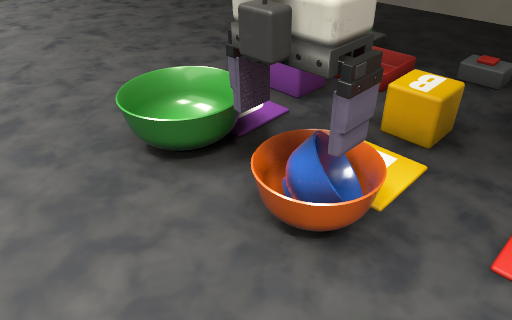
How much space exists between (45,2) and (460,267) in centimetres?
120.4

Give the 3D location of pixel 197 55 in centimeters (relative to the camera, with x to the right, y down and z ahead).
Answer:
(-10.9, -19.5, 76.4)

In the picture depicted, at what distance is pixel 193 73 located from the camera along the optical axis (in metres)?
0.545

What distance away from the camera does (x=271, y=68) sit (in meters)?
0.614

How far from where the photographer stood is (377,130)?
52.6 centimetres

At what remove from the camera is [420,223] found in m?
0.383

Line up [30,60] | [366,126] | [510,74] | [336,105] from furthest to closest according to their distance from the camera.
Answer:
[30,60] → [510,74] → [366,126] → [336,105]

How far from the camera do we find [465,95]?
0.607 meters

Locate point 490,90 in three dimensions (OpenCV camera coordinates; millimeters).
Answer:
(354, -105, 620)

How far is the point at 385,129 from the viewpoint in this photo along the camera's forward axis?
0.514m

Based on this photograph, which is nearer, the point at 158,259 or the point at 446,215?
the point at 158,259

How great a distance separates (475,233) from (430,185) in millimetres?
73

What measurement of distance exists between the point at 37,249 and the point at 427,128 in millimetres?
422

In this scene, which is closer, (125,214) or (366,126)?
(366,126)

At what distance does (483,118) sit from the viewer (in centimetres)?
54.9

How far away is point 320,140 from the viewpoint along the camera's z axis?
1.271ft

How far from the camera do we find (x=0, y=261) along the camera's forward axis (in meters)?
0.352

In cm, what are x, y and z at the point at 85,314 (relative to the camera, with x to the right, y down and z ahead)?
(-12.8, 11.6, 30.8)

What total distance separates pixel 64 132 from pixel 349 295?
41.2 centimetres

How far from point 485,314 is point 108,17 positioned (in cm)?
98.0

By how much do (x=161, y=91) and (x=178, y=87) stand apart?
0.076ft

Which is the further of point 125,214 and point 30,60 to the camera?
point 30,60

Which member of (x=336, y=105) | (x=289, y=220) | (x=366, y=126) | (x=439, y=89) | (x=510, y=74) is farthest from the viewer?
(x=510, y=74)
